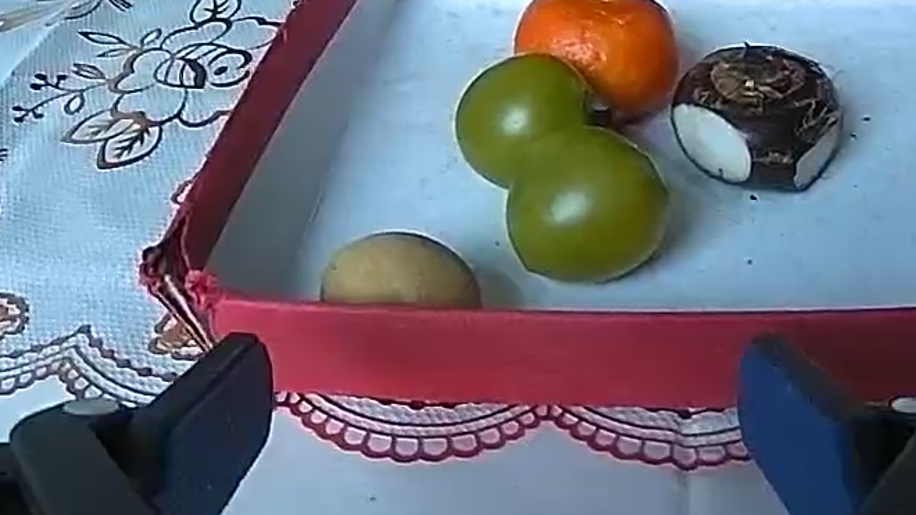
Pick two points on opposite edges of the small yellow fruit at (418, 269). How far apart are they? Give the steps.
Physical size ≈ 2.9 cm
Edge pixels: (326, 266), (473, 271)
Size in the image = sqrt((473 - 326)^2 + (271 - 266)^2) = 147 px
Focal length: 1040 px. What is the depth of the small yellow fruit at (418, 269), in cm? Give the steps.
Distance = focal length * physical size / size in the image = 1040 * 2.9 / 147 = 20.5 cm
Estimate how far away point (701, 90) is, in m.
0.250
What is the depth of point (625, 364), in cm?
18.1
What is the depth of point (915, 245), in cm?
23.1
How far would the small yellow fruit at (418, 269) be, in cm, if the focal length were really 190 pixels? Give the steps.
Distance = focal length * physical size / size in the image = 190 * 2.9 / 147 = 3.7 cm
